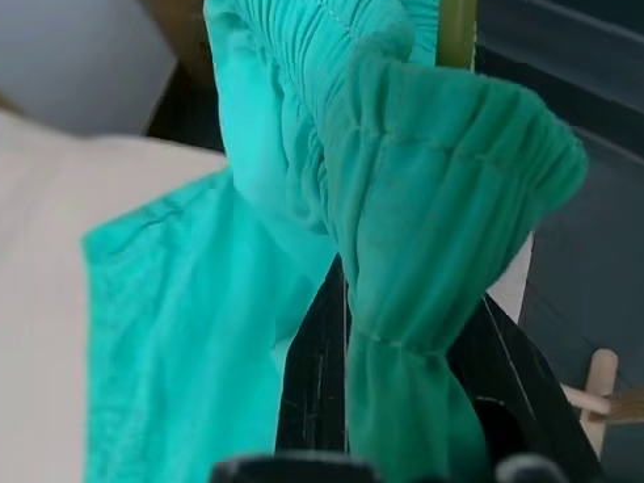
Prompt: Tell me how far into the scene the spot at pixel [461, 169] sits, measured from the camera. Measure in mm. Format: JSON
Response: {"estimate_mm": 61}

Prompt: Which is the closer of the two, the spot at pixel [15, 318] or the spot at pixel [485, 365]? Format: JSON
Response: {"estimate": "spot at pixel [485, 365]"}

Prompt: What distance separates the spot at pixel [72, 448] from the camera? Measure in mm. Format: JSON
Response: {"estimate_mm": 293}

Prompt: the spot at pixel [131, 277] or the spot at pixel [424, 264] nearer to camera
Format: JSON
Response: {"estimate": "spot at pixel [424, 264]"}

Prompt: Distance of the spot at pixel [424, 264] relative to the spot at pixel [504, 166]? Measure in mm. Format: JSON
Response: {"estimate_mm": 15}

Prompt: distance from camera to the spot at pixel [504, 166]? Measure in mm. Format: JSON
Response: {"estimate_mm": 61}

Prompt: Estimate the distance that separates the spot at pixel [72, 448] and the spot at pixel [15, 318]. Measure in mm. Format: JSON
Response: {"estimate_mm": 91}

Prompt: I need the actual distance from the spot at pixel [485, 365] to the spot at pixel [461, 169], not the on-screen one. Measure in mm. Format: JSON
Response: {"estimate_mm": 25}

